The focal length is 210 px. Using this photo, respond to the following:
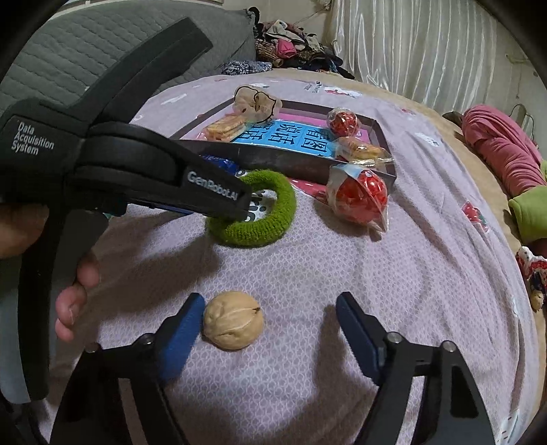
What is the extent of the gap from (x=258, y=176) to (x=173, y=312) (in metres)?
0.132

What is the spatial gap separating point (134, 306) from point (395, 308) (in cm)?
18.3

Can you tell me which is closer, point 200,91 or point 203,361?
point 203,361

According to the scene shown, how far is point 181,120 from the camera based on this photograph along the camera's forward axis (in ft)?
1.164

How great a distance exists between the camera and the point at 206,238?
16.2 cm

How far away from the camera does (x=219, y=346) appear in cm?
10.5

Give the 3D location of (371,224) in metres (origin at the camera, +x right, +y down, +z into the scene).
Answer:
(0.083, -0.013, 0.159)

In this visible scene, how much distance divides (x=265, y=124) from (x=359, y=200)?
257 mm

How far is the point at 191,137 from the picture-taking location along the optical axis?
29.2cm

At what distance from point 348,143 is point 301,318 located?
0.699 feet

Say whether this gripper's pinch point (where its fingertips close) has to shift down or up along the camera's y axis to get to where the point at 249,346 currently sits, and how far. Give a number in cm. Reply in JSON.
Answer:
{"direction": "down", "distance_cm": 2.4}

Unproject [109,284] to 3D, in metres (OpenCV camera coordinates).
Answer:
(-0.129, 0.036, 0.127)

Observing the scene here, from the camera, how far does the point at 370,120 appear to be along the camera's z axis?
0.332 meters

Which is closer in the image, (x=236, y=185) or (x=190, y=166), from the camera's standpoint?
(x=190, y=166)

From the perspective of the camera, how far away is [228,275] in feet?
0.459

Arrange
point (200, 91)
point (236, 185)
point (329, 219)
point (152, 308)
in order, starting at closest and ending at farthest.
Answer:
point (236, 185) → point (152, 308) → point (329, 219) → point (200, 91)

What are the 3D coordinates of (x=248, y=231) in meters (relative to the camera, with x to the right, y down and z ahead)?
(-0.017, -0.006, 0.152)

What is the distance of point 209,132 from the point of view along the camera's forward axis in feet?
0.860

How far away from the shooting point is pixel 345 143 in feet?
0.789

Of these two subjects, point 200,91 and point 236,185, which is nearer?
point 236,185

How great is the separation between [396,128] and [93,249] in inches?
22.57

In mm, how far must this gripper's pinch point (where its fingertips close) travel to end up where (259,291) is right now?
10

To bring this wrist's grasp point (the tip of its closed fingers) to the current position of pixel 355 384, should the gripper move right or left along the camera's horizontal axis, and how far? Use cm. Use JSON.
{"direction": "right", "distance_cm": 4.7}

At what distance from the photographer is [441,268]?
0.476 ft

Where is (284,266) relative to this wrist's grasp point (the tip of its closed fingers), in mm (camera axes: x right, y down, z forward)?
(8, -18, 16)

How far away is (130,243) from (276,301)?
5.35 inches

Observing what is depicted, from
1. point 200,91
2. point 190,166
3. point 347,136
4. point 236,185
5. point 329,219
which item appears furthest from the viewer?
point 200,91
